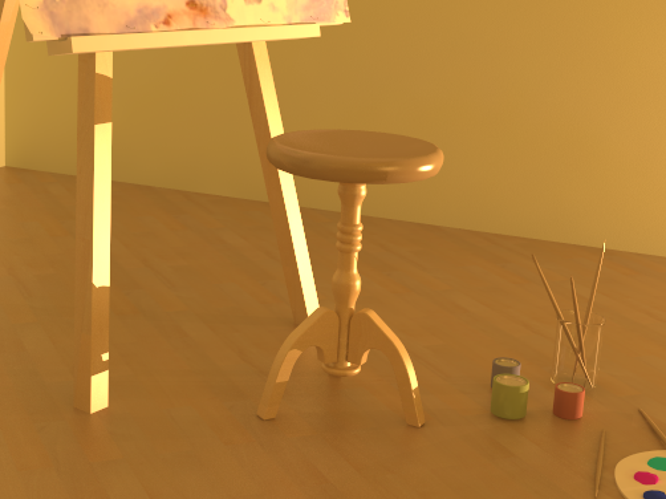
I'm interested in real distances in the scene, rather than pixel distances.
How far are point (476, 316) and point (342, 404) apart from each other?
0.74 m

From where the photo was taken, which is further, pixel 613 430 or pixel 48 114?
pixel 48 114

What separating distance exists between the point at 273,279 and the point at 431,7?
117 centimetres

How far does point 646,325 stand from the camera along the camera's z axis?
312cm

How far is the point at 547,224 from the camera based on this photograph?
3.93 metres

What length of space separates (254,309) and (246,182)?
1306 millimetres

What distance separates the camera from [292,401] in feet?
8.07

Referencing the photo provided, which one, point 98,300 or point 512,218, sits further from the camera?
point 512,218

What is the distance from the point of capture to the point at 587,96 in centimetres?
379

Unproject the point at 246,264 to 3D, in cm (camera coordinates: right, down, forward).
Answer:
(-26, 4, 344)

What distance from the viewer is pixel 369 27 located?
3.99 m

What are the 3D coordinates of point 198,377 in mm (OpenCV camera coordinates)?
(-293, 278, 2554)

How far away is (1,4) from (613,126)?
197cm

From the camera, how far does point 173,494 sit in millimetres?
2022

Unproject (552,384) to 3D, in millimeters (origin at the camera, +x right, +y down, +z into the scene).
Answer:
(485, 298, 2659)

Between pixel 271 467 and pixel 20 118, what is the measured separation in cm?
280

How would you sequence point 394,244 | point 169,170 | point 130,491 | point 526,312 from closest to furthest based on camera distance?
point 130,491 → point 526,312 → point 394,244 → point 169,170

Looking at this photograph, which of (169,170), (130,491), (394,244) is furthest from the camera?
(169,170)

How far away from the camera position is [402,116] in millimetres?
4019

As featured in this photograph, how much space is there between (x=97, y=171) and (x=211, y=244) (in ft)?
4.33

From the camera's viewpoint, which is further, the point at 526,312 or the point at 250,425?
the point at 526,312

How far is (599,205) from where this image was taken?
3861 millimetres

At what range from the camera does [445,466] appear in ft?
7.25
